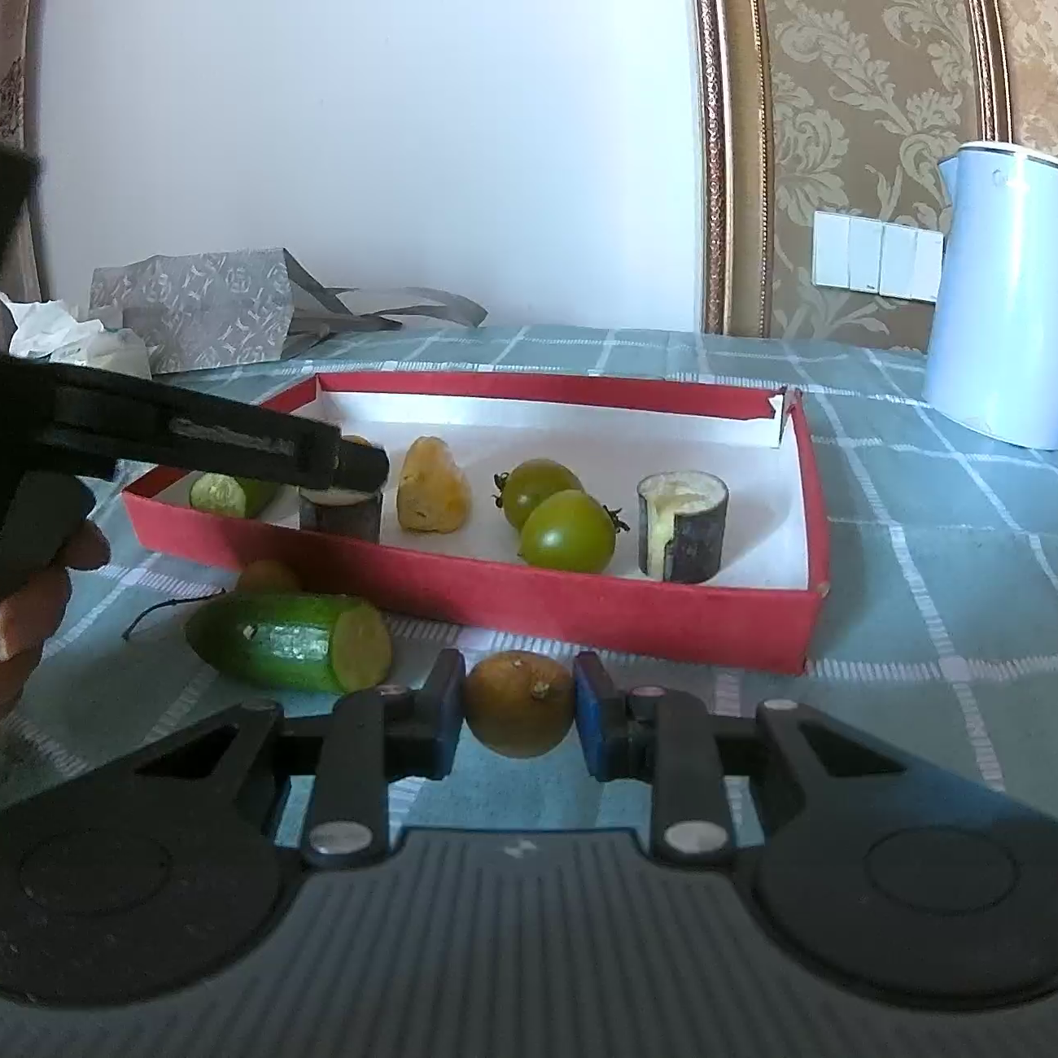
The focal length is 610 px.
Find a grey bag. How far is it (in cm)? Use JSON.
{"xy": [195, 310], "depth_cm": 55.8}
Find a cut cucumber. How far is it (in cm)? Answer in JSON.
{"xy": [289, 644], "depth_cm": 17.9}
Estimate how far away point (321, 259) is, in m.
0.825
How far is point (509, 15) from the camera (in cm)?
60.2
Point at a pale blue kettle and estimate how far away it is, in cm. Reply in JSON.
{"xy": [1017, 294], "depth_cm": 31.8}
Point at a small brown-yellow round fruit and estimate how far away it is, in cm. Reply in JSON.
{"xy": [521, 701], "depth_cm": 11.7}
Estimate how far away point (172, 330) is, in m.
0.564
